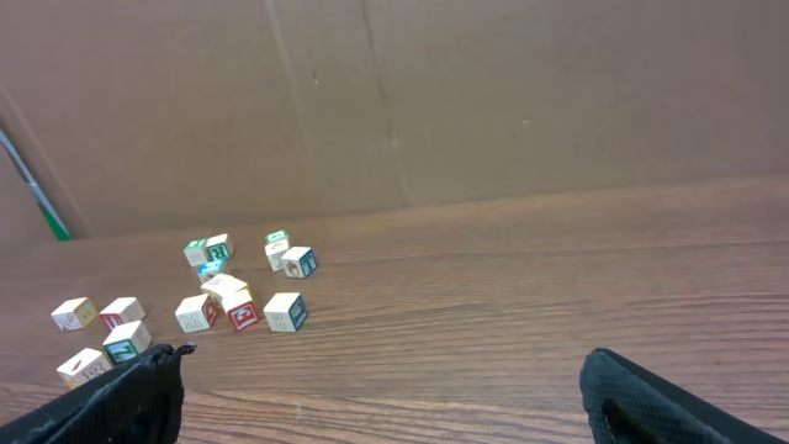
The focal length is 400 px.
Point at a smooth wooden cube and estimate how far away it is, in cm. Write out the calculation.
Pixel: (195, 313)
Edge pixels: (177, 317), (214, 309)
Size in pixels = √((214 − 177)² + (317 − 309)²) = 38 px
Physical size ≈ 4.1 cm
Distance from the camera = focal length × physical size / size in pixels = 400 × 4.1 / 38 = 43.2 cm
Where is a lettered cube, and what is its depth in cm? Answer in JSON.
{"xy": [89, 364], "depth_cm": 39.6}
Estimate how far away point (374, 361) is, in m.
0.358
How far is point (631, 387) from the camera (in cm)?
7.6
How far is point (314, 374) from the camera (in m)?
0.361
